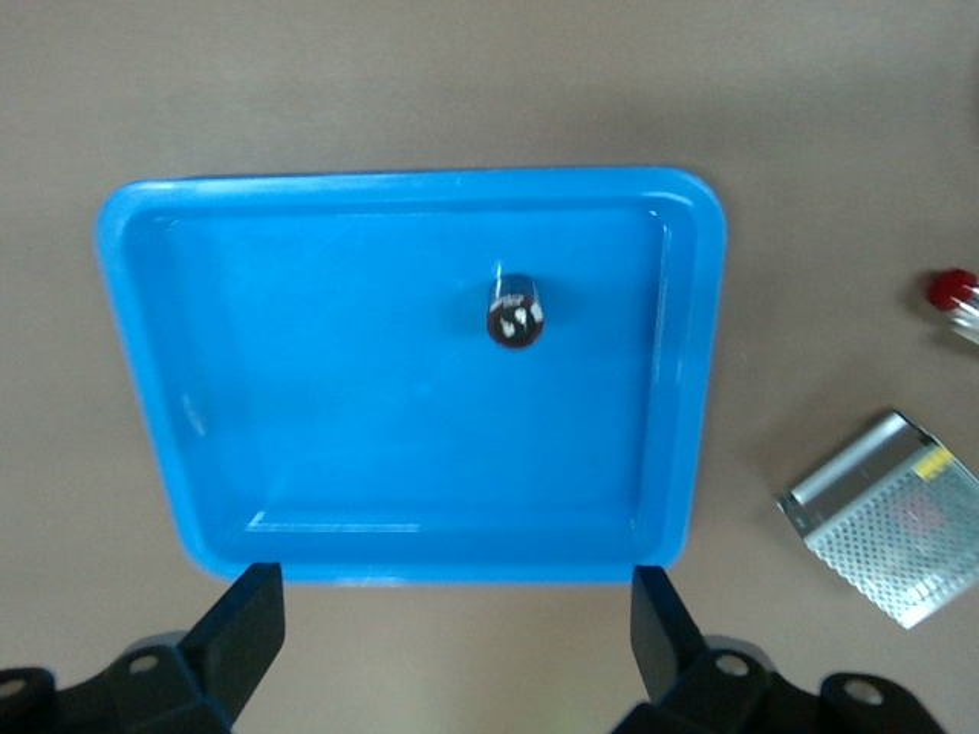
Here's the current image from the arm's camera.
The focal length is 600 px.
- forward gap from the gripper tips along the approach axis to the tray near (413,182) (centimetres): 14.7
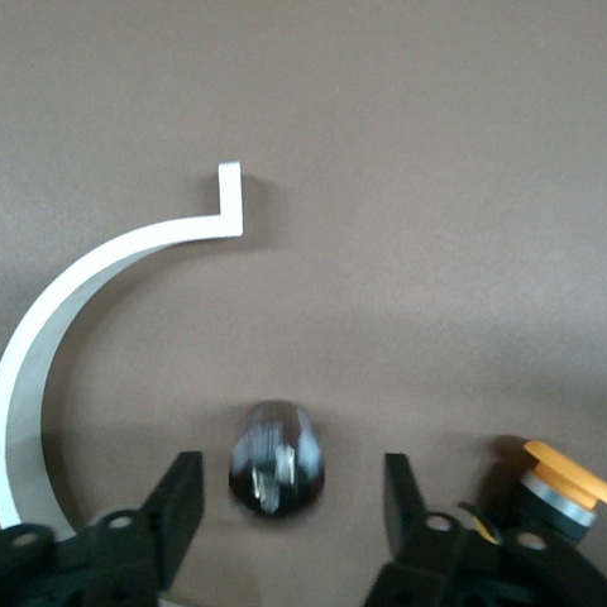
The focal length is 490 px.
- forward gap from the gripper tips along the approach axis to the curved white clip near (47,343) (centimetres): 1.0
